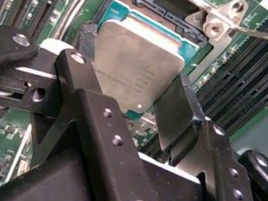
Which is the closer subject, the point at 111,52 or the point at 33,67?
the point at 33,67

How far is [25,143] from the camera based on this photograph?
193mm

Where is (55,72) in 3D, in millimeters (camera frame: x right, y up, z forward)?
(-27, 10, 107)

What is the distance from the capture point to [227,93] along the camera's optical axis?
176 mm

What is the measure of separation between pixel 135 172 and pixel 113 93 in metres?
0.085

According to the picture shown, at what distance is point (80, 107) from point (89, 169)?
0.75 inches

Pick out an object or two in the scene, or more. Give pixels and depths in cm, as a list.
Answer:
- cpu (136, 56): 14.3 cm

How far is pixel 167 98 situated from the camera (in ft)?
0.488

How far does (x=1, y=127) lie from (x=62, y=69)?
10.1 centimetres

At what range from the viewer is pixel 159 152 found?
20.1 cm

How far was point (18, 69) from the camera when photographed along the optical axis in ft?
0.321

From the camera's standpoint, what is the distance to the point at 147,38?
138 mm

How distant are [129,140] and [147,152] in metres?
0.121

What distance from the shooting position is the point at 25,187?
0.199 ft

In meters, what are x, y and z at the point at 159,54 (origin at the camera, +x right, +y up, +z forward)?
(0.011, 0.021, 0.142)

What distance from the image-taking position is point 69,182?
0.068 metres

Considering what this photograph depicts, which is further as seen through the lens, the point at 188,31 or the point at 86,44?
the point at 188,31

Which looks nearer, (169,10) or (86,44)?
(86,44)
